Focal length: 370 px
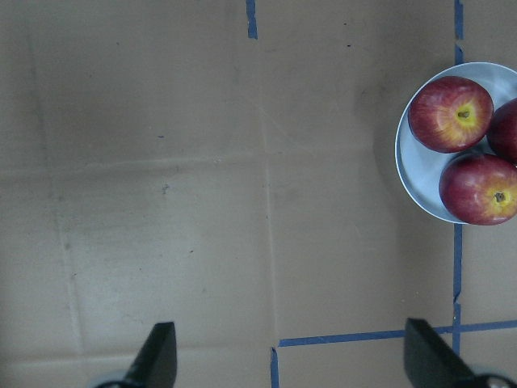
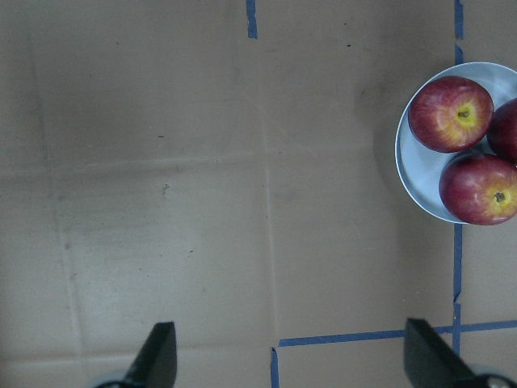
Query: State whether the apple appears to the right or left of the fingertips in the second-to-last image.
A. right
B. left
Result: A. right
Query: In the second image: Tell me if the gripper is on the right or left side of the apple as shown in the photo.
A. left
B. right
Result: A. left
